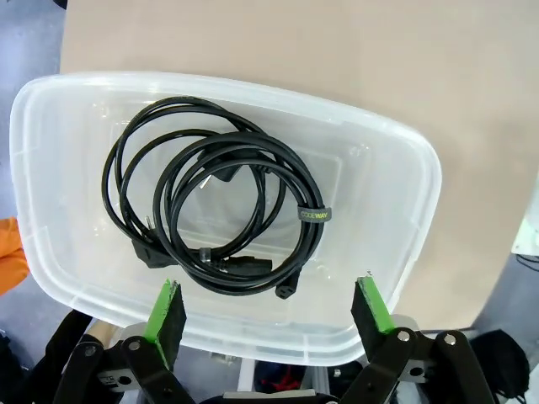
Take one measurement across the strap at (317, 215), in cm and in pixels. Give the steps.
Physical span ~ 2.9 cm
Edges: (298, 215), (331, 215)
Apparent span = 331 - 298 = 33 px
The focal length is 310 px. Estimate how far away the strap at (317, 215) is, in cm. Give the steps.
Distance = focal length * physical span / apparent span = 310 * 2.9 / 33 = 27.2 cm
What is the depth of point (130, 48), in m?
0.261
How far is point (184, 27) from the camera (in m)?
0.253
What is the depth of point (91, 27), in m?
0.250
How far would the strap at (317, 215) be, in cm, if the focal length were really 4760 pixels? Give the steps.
Distance = focal length * physical span / apparent span = 4760 * 2.9 / 33 = 418.3 cm
